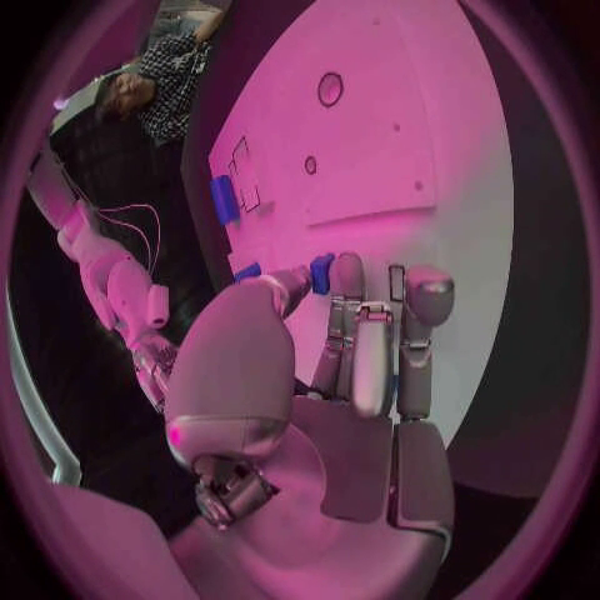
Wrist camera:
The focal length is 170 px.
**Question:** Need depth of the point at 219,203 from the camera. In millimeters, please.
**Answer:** 232 mm

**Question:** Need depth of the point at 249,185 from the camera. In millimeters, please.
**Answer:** 179 mm

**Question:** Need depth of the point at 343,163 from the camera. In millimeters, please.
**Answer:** 109 mm

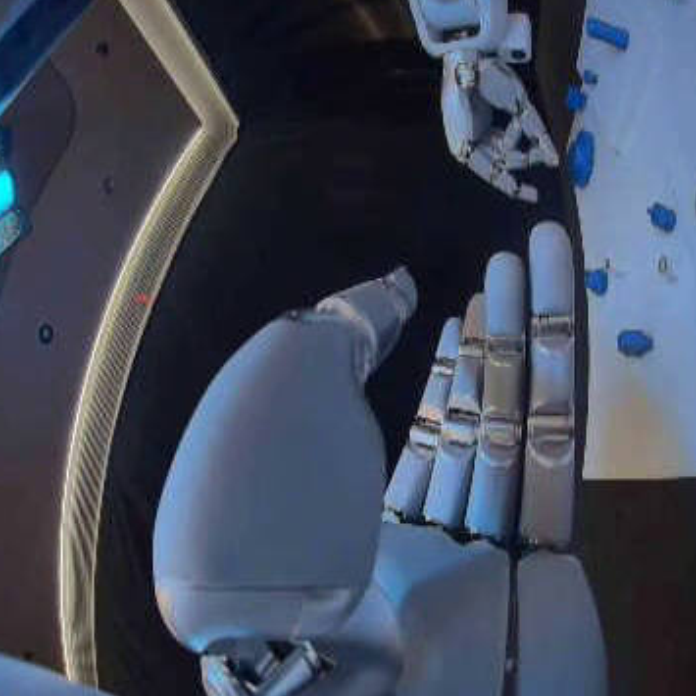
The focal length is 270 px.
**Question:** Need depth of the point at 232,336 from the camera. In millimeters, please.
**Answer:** 938 mm

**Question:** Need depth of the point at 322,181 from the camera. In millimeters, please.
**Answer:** 1018 mm

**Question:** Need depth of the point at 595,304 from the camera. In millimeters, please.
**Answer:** 214 mm

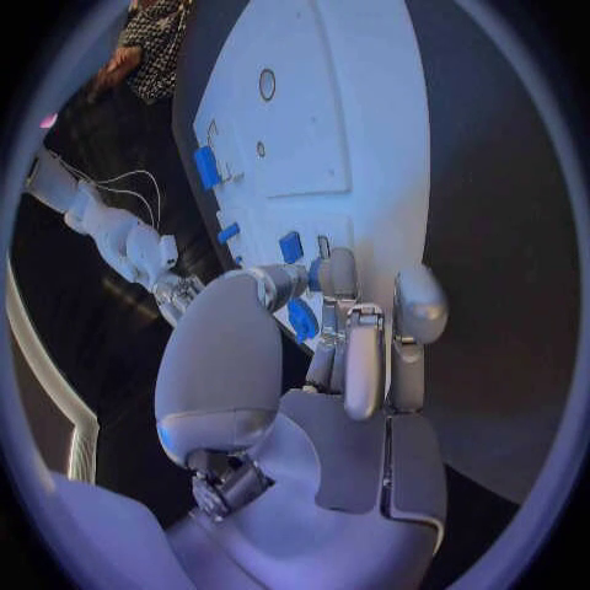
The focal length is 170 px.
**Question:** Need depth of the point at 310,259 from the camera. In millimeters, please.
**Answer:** 170 mm

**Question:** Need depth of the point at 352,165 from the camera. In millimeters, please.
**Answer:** 97 mm

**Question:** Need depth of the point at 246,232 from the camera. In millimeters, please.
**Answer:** 271 mm

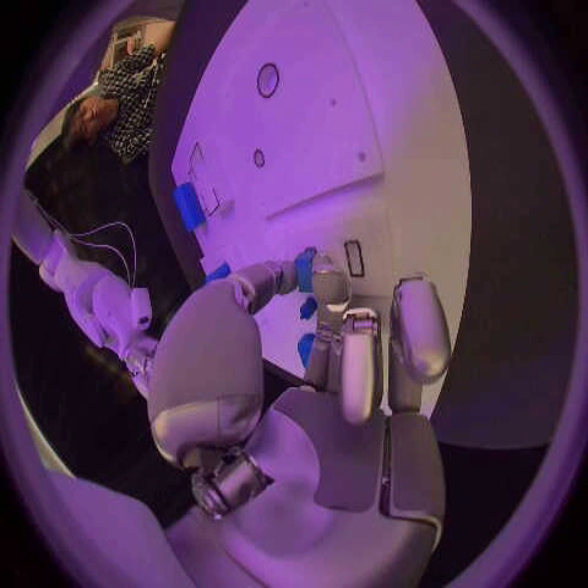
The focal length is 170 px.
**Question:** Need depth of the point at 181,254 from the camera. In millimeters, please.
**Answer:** 460 mm

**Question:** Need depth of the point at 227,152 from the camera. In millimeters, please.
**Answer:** 144 mm

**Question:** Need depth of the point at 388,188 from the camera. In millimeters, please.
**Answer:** 86 mm

